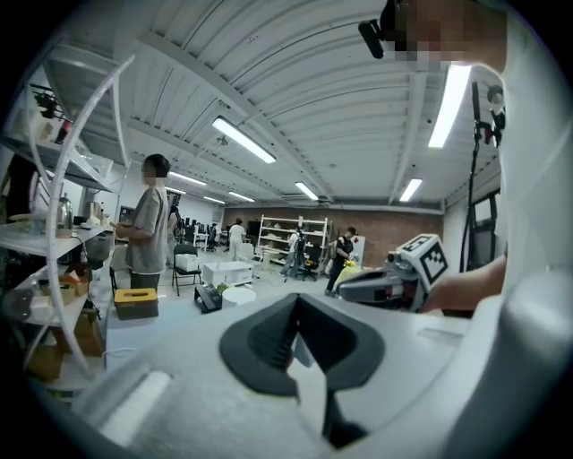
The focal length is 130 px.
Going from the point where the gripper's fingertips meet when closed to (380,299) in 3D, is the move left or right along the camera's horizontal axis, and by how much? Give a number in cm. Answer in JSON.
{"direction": "right", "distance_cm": 13.2}

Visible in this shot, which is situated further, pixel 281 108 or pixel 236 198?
pixel 236 198

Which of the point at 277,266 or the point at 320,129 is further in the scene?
the point at 277,266

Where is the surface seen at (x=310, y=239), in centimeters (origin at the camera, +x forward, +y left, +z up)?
(489.1, -61.6, -41.8)

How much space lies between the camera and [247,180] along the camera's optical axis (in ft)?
12.611

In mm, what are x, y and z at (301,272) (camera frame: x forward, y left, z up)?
(4277, -257, -1427)

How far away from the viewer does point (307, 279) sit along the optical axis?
3.914 m

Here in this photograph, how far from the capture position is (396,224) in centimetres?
378.7

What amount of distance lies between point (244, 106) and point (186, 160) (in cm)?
304.7

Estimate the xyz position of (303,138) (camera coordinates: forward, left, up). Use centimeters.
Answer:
(207.7, -18.1, 155.3)

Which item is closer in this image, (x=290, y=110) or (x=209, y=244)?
(x=290, y=110)

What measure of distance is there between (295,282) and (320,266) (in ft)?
3.946

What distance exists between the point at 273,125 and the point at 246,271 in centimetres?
280.3

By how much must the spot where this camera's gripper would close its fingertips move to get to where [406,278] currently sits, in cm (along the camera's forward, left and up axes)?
(5.7, -16.7, -2.4)

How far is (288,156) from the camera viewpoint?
233.5 centimetres

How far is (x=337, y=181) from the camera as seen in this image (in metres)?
3.524

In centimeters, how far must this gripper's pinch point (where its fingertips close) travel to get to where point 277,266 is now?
496.9

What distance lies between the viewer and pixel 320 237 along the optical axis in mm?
4740

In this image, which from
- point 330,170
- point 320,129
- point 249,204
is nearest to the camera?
point 320,129

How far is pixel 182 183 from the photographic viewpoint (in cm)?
434.7

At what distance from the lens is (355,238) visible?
12.921 ft

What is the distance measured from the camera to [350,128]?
165.5 cm

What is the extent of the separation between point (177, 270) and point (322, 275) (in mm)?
4059

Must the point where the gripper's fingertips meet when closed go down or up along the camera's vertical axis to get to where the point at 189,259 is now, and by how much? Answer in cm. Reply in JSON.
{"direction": "down", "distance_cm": 45.4}

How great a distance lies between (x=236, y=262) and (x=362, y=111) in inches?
139.07

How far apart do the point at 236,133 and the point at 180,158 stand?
2.811 m

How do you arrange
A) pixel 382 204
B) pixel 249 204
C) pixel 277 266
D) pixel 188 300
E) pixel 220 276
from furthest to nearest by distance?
1. pixel 249 204
2. pixel 277 266
3. pixel 382 204
4. pixel 220 276
5. pixel 188 300
